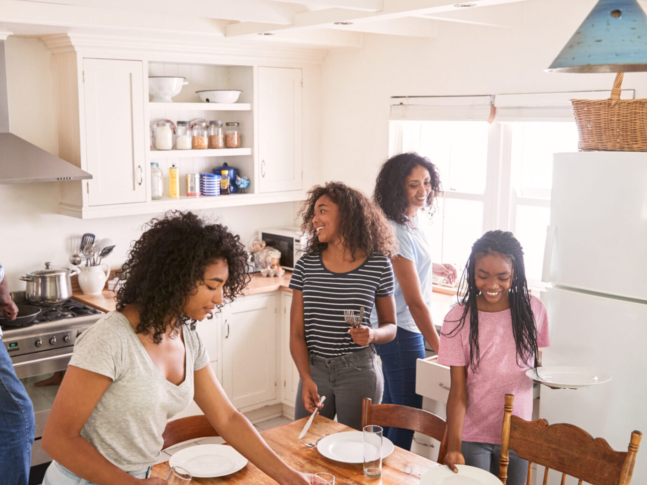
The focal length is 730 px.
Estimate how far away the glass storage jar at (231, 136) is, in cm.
446.1
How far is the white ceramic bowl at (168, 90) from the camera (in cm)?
407.8
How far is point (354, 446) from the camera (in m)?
2.26
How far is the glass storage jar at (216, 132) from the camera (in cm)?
438.7
